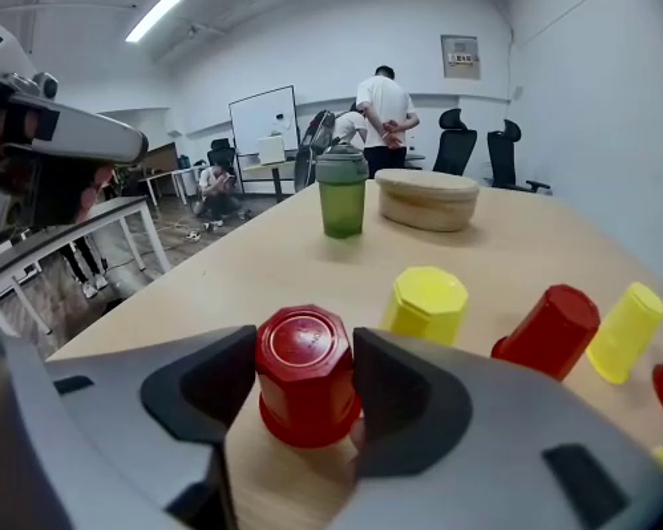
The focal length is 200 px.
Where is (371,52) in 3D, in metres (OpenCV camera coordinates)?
(0.580, -2.494, 1.604)

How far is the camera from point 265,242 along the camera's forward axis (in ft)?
1.14

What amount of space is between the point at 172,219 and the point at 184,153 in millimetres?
1912

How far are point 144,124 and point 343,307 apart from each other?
631.3 centimetres

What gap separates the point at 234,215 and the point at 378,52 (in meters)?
2.90

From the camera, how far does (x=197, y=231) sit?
7.263ft

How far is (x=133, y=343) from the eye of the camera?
157mm

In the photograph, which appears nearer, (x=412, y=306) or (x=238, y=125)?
(x=412, y=306)

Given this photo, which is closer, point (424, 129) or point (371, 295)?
point (371, 295)

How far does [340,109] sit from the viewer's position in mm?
2148

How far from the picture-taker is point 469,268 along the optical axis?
26.3cm

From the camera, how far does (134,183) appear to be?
3.19 metres

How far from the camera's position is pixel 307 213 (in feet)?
1.53

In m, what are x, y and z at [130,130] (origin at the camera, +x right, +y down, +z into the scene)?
(-0.128, -0.082, 0.072)

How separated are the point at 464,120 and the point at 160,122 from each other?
228.53 inches

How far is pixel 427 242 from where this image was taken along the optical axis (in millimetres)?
329

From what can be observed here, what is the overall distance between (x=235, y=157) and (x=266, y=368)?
3724 mm

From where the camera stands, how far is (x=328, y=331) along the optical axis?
3.97 inches

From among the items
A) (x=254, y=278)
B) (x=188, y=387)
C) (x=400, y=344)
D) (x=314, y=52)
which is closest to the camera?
(x=188, y=387)

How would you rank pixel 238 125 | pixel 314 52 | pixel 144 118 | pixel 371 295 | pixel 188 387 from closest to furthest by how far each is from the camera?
pixel 188 387 → pixel 371 295 → pixel 314 52 → pixel 238 125 → pixel 144 118

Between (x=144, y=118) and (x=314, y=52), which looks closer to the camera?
(x=314, y=52)

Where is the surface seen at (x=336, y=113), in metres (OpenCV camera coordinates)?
(0.119, -1.973, 2.188)

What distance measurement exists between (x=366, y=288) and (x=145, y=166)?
6.76m
